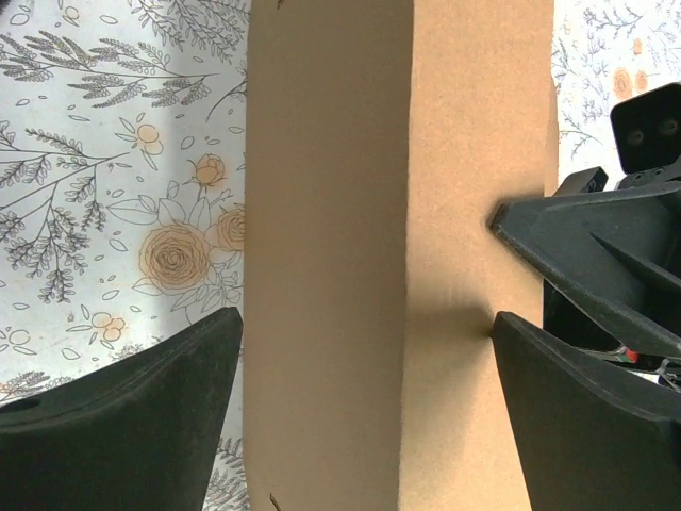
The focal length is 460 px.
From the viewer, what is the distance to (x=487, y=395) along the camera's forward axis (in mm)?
145

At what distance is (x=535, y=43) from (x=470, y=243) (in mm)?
71

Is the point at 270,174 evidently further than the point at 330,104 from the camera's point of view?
Yes

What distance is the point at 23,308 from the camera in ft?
0.802

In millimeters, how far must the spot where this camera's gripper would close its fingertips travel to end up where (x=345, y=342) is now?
21

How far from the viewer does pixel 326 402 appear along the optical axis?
7.07 inches

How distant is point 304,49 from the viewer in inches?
7.67

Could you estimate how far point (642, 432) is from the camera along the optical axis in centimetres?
6.4

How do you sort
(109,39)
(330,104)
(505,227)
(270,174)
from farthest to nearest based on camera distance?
(109,39)
(270,174)
(330,104)
(505,227)

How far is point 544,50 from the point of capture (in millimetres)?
149

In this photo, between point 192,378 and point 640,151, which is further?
point 640,151

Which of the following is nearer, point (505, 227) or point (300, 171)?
point (505, 227)

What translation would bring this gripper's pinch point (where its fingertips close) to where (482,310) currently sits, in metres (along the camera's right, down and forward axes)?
(0.037, -0.003, -0.004)

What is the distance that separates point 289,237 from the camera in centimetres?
21.0

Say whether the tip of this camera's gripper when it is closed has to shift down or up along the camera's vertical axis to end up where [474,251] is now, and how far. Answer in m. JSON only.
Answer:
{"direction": "up", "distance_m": 0.022}

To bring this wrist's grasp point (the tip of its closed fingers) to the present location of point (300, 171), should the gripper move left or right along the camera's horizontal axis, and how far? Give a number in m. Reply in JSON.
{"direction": "left", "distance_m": 0.026}

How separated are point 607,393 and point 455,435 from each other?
0.235 feet

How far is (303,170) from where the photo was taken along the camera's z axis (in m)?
0.193

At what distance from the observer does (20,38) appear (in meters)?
0.239

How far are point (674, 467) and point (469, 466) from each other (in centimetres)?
9.5

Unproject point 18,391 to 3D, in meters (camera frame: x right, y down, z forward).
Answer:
(-0.164, 0.070, 0.244)

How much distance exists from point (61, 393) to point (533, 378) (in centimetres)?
10.0

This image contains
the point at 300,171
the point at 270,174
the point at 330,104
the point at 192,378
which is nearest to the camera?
the point at 192,378

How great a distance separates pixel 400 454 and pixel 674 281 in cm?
11.4

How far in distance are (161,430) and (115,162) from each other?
0.205 metres

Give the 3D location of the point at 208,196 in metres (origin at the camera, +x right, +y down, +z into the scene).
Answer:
(-0.080, -0.036, 0.284)

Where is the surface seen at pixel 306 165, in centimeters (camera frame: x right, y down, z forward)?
(-1.3, -3.7, 19.0)
